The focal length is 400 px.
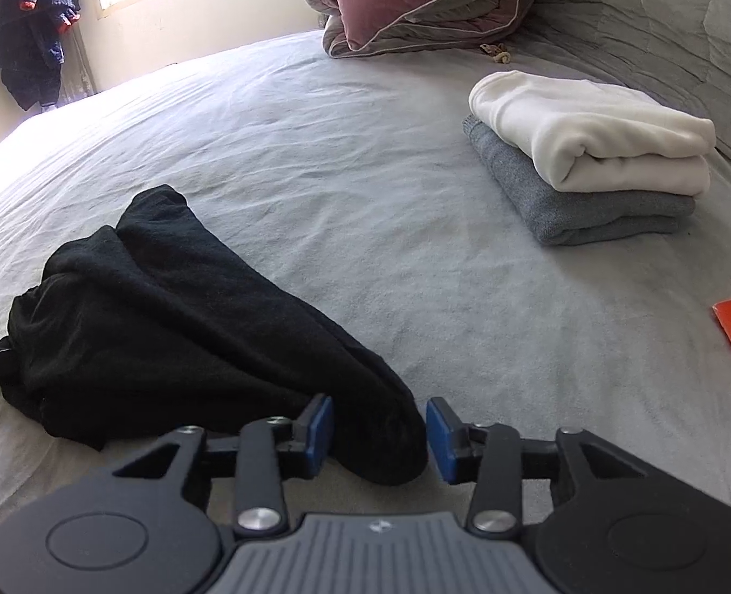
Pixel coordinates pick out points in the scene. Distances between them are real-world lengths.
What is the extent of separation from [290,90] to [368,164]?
1.141ft

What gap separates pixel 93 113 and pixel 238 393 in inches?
49.19

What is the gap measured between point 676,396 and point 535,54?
77.3cm

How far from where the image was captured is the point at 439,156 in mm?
374

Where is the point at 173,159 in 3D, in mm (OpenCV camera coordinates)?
(-255, -183, 469)

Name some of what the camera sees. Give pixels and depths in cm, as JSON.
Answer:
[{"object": "folded white garment", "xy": [589, 131], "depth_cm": 21.1}]

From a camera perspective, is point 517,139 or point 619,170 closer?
point 619,170

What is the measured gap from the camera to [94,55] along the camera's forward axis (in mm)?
1851

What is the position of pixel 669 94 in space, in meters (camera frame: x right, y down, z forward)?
(0.429, -0.294, 0.393)

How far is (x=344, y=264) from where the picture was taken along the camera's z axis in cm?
27.2

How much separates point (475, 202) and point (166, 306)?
0.24 m

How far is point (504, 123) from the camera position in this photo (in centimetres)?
27.2

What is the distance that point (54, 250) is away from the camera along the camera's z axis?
36.1 centimetres

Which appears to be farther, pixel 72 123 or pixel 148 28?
pixel 148 28

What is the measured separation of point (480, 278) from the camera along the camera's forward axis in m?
0.25

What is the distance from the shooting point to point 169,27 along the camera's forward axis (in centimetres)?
187.1

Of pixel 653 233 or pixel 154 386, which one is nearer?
pixel 154 386

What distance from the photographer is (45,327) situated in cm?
18.8
